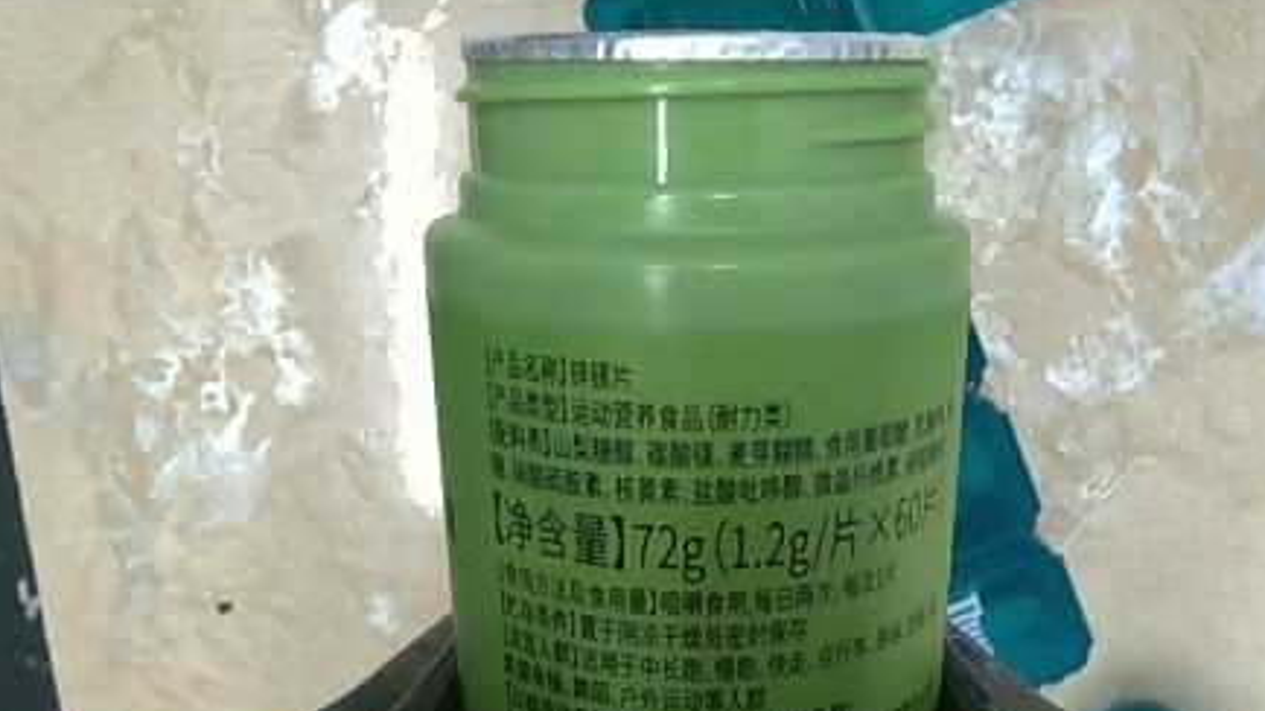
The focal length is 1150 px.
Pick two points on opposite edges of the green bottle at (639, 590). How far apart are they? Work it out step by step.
True size: about 4.5 cm
Edges: (453, 590), (945, 590)
Size in the image = 945 - 453 = 492 px
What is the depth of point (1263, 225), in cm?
21.0
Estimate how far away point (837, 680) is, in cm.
9.9
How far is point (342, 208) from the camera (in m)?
0.208
